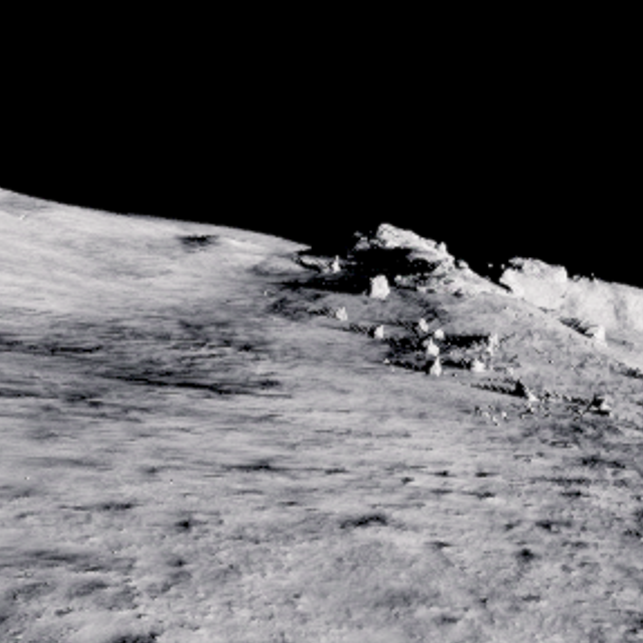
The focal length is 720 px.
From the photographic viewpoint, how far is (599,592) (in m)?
12.2

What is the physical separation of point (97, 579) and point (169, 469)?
5.44 metres

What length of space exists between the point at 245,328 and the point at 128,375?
34.5 m

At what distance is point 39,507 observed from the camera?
10514mm

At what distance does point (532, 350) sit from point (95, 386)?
187ft

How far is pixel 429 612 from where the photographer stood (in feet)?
32.0

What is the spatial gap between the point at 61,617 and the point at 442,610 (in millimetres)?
4651

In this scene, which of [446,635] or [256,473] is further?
[256,473]

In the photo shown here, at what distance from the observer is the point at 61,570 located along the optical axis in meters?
8.65

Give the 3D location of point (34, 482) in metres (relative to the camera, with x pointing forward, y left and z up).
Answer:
(11.52, 3.80, -2.08)

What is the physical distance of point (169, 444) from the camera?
16.2 m

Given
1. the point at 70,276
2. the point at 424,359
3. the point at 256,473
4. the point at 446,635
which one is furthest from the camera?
the point at 70,276

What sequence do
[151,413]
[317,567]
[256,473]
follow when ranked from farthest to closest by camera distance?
[151,413] → [256,473] → [317,567]

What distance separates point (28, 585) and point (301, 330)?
196 ft

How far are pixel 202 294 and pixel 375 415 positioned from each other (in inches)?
2184

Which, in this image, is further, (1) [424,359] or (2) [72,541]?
(1) [424,359]

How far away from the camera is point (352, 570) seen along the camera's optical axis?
35.5 feet

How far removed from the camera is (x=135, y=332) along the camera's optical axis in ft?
154

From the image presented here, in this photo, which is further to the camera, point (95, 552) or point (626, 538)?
point (626, 538)

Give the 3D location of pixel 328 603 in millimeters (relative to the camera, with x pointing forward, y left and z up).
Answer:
(9405, -215, -3232)

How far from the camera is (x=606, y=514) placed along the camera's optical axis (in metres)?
18.8

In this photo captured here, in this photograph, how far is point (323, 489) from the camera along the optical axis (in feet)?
49.6

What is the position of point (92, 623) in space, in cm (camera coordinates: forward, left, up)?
(757, 191, -259)
